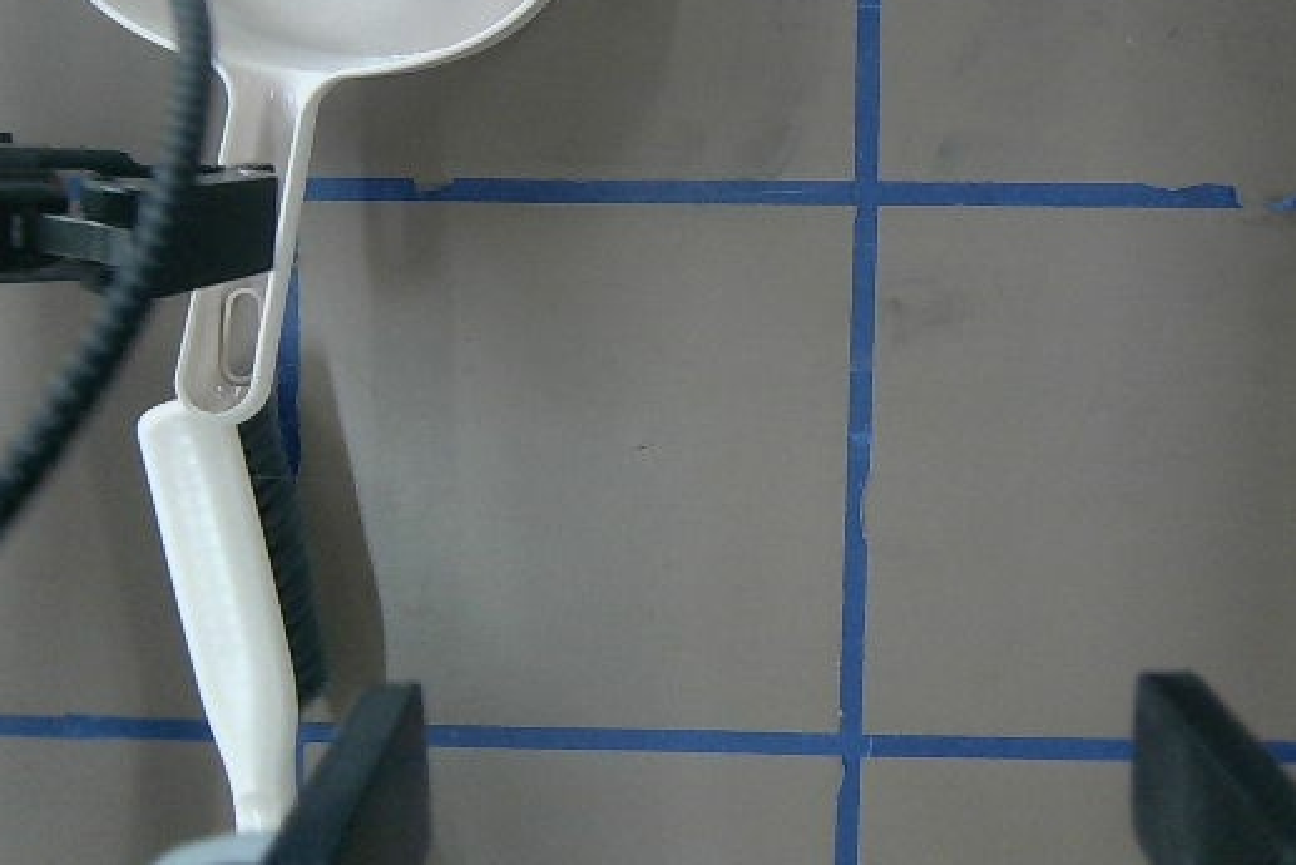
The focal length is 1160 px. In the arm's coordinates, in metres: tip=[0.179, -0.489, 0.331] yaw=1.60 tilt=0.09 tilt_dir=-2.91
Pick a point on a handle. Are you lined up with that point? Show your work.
Handle: pixel (211, 532)
Going straight down, the gripper lands at: (737, 410)
Gap right in the picture ≈ -0.203 m
Gap up in the picture ≈ -0.036 m
Picture right, in the arm's axes = (cos(yaw), sin(yaw)) = (cos(1.60), sin(1.60)) = (-0.029, 1.000)
Picture up, in the arm's axes = (-sin(yaw), cos(yaw)) = (-1.000, -0.029)
Move = gap right × picture right + gap up × picture up = -0.203 × (-0.029, 1.000) + (-0.036) × (-1.000, -0.029) = (0.042, -0.202) m
Target = tip + move = (0.179, -0.489) + (0.042, -0.202) = (0.221, -0.691) m
Length of the move = √(0.042² + (-0.202)²) = 0.206 m
Lined up (within 0.02 m)? 0.206 ≥ 0.02, so no
